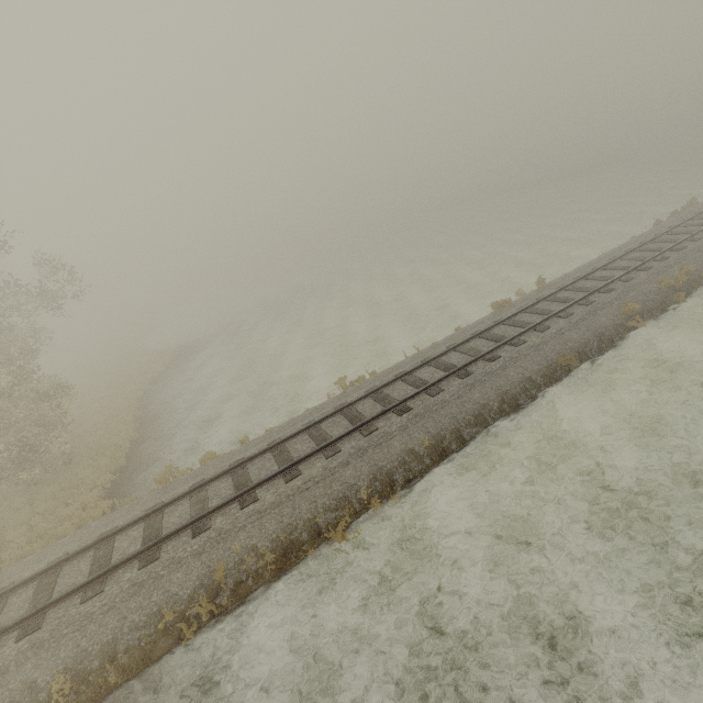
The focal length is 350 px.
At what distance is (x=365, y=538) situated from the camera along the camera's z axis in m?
9.28

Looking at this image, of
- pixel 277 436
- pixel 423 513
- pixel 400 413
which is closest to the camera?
pixel 423 513

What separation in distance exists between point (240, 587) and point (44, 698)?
415 cm

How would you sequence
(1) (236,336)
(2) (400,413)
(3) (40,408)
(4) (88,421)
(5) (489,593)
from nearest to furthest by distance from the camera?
(5) (489,593), (2) (400,413), (3) (40,408), (4) (88,421), (1) (236,336)

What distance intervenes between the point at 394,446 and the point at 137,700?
7.97 meters

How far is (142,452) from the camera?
16828 millimetres

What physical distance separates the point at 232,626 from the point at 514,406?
9.92m

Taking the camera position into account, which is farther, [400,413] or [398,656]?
[400,413]

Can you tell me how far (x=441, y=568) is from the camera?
8047 mm

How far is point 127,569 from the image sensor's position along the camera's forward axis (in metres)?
9.35

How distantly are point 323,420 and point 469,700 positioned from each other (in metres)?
8.32

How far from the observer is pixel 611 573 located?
7.02 meters

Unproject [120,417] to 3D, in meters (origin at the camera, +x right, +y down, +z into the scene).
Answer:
(-13.66, 3.93, 20.77)

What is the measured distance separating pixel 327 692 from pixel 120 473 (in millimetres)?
13326

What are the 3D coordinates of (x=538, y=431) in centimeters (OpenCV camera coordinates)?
(594, 253, 1116)

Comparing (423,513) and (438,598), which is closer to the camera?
(438,598)

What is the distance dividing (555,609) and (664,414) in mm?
7017

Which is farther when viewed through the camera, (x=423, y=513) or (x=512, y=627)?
(x=423, y=513)

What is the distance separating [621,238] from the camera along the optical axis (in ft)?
83.8
